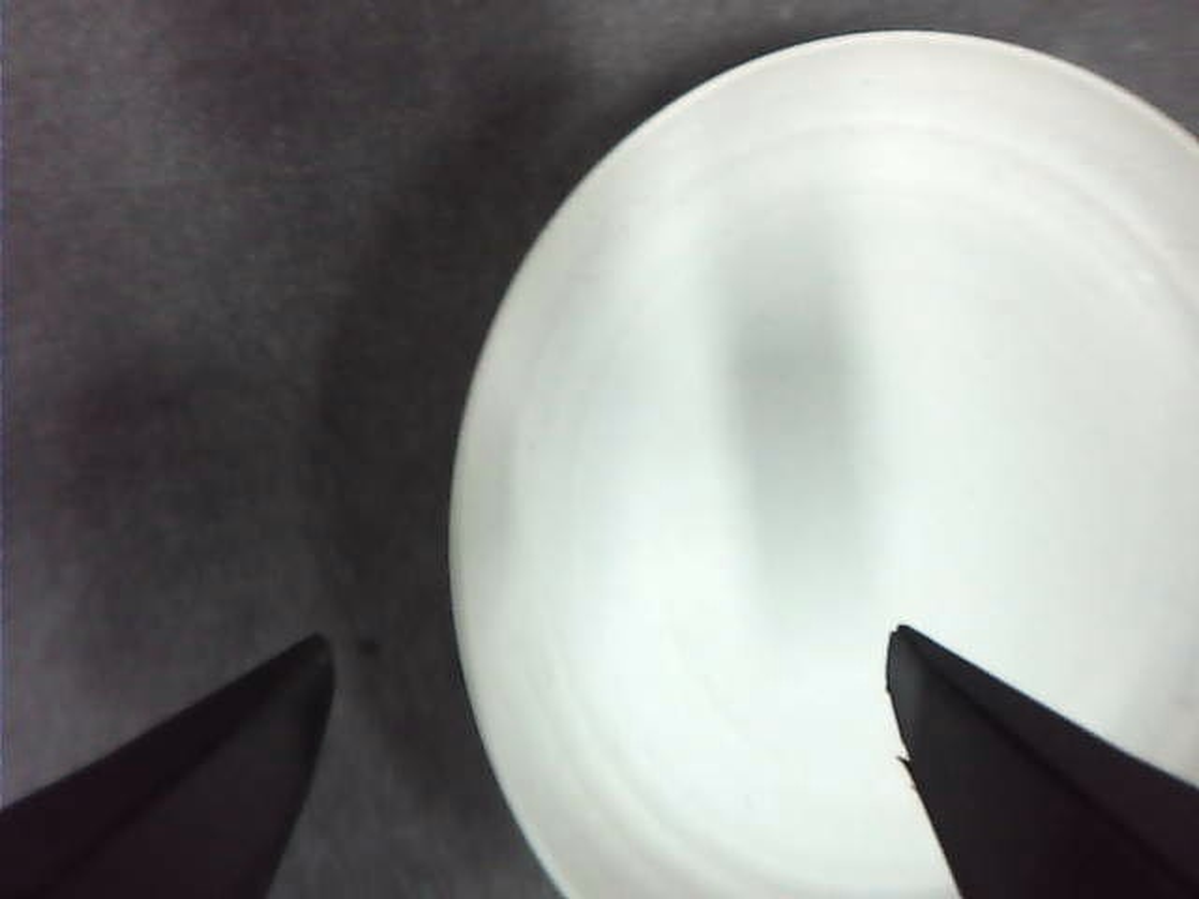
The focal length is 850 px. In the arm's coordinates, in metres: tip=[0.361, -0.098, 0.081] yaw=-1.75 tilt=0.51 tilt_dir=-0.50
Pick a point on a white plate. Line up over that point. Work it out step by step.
White plate: pixel (838, 369)
Spot straight below the gripper: (579, 627)
Offset right in the image ≈ 0.060 m
Offset up in the image ≈ 0.055 m
Image right, in the arm's axes = (cos(yaw), sin(yaw)) = (cos(-1.75), sin(-1.75)) = (-0.178, -0.984)
Image up, in the arm's axes = (-sin(yaw), cos(yaw)) = (0.984, -0.178)
Move = offset right × image right + offset up × image up = 0.060 × (-0.178, -0.984) + 0.055 × (0.984, -0.178) = (0.043, -0.069) m
Target = tip + move = (0.361, -0.098) + (0.043, -0.069) = (0.404, -0.167) m
Distance to move = √(0.043² + (-0.069)²) = 0.081 m
Lined up already (within 0.02 m)? 0.081 ≥ 0.02, so no
